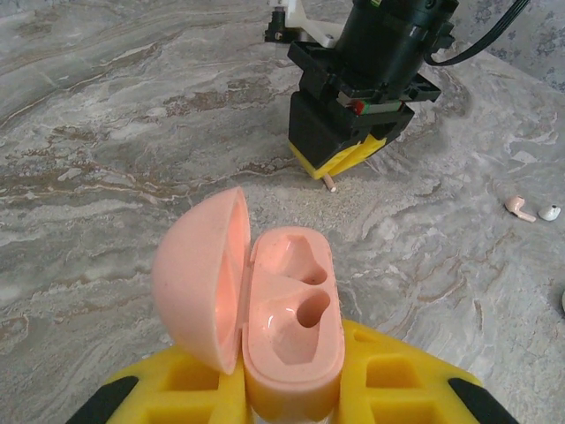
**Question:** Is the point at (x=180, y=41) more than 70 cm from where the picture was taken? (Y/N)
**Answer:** N

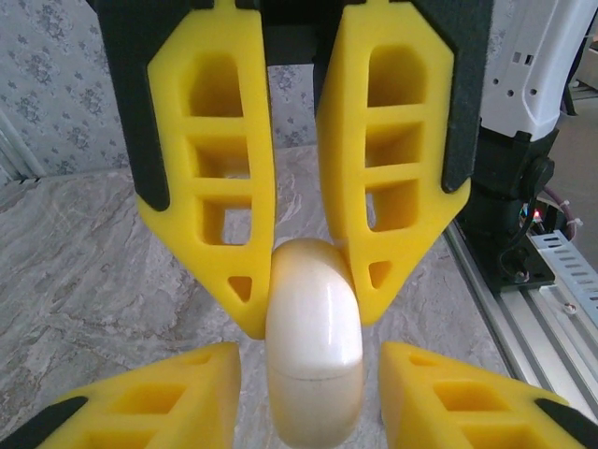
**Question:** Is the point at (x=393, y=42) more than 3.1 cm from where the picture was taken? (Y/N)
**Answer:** Y

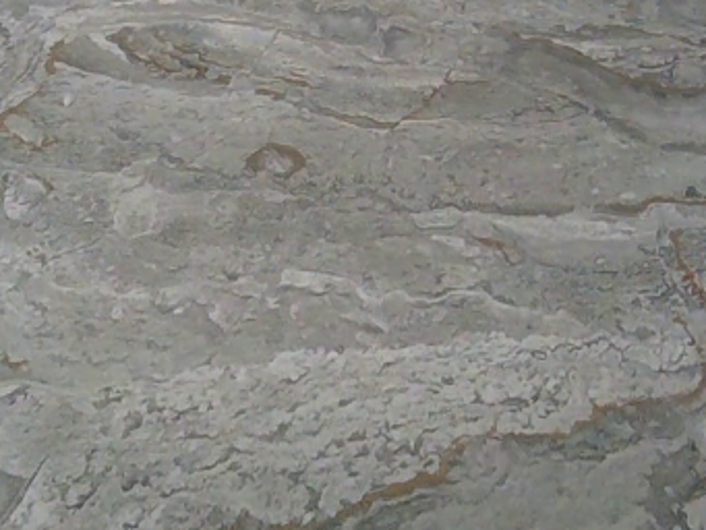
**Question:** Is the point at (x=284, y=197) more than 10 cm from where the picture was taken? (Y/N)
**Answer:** Y

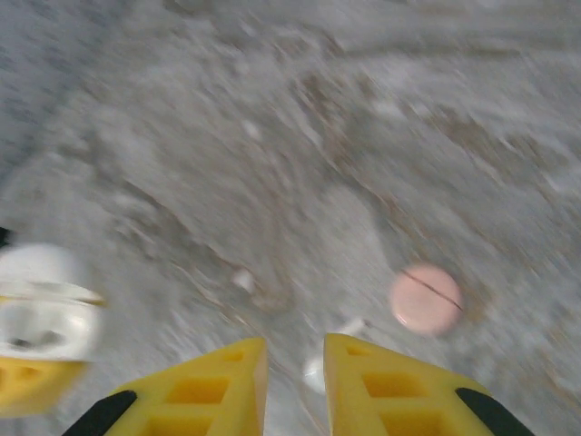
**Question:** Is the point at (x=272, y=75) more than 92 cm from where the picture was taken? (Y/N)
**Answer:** N

